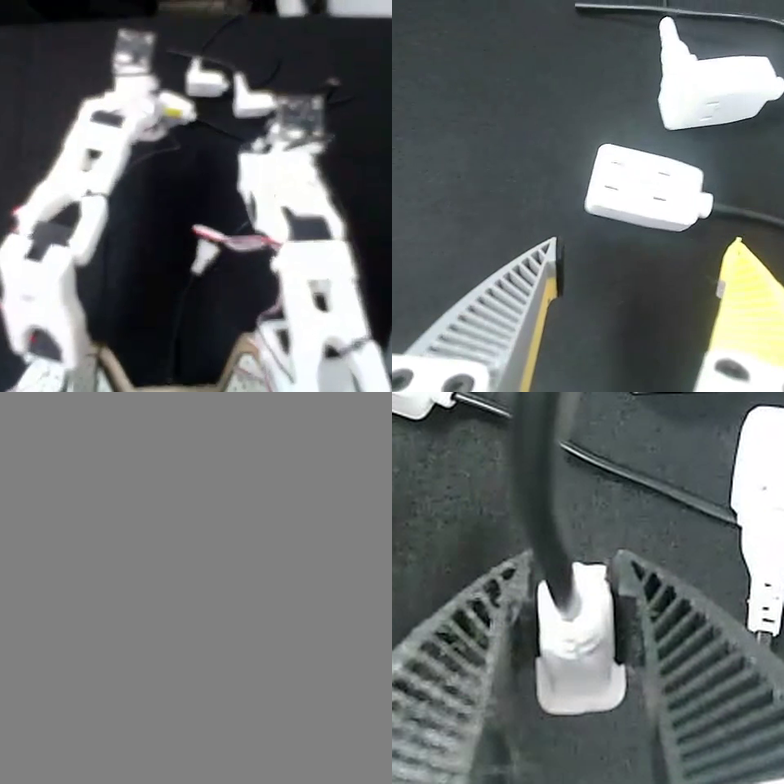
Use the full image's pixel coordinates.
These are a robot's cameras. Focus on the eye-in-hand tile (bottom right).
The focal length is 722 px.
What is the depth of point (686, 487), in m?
0.238
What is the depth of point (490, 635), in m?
0.110
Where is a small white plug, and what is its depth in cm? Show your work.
Pixel: (579, 659)
Endpoints: (539, 638), (614, 638)
Size in pixels = 614 - 539 = 75 px
Physical size ~ 1.3 cm
Depth = focal length * physical size / size in pixels = 722 * 1.3 / 75 = 12.5 cm
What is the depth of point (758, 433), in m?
0.210
